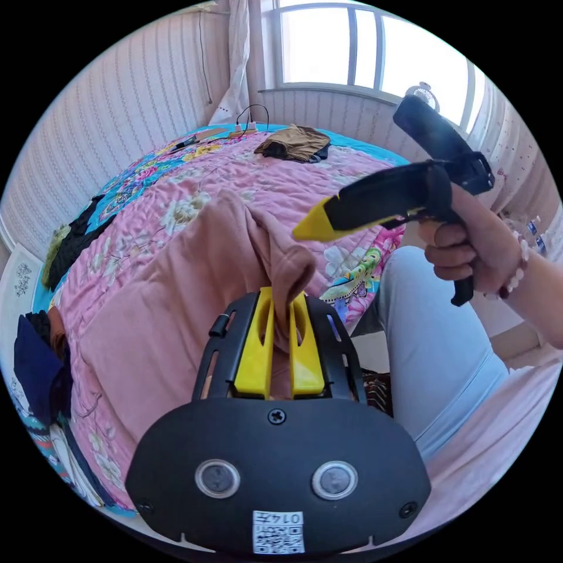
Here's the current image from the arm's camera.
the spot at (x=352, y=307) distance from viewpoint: 10.7 in
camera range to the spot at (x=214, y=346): 3.0 in
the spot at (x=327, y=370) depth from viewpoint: 2.6 in
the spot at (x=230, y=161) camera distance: 19.9 in
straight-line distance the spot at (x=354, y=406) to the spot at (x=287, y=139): 30.6 in
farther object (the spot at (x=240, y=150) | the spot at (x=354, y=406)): the spot at (x=240, y=150)
